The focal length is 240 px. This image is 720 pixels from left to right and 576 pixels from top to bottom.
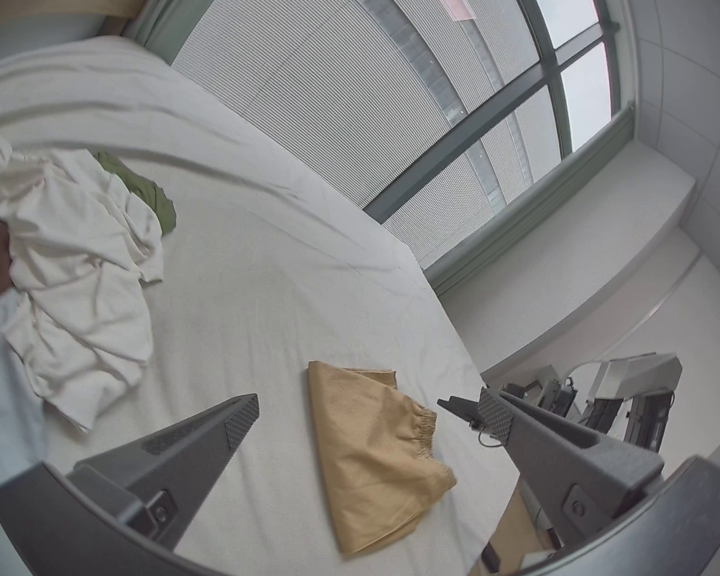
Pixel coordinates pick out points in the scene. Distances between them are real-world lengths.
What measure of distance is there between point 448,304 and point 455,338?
3.337 ft

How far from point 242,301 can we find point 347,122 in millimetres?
1117

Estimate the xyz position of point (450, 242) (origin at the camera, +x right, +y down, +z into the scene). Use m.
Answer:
(0.715, -0.362, 1.778)

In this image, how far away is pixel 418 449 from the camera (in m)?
0.351

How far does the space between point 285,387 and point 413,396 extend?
313 mm

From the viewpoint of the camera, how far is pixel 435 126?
116.8 centimetres

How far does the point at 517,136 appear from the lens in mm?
1203

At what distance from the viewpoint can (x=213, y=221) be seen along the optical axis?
354 millimetres

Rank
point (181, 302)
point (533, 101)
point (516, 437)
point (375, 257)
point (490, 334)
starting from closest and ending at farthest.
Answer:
point (516, 437)
point (181, 302)
point (375, 257)
point (533, 101)
point (490, 334)

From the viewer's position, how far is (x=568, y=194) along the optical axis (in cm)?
152.0

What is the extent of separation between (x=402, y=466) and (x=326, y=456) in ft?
0.340

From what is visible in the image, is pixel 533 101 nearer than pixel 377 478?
No

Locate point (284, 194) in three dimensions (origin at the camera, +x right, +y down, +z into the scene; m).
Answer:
(-0.213, -0.262, 0.619)

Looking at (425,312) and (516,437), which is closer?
(516,437)

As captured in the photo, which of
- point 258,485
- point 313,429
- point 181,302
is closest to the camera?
point 258,485

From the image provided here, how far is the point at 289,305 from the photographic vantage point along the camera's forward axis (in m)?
0.388

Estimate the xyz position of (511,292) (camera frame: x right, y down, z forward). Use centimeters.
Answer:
(125.0, 4.4, 173.9)

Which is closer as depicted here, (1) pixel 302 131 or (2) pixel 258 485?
(2) pixel 258 485

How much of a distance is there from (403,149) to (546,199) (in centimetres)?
128.4

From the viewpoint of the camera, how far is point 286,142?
3.320 ft

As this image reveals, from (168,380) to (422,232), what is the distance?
1654 mm

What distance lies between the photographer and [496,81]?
984 mm

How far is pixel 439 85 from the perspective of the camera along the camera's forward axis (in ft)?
3.198
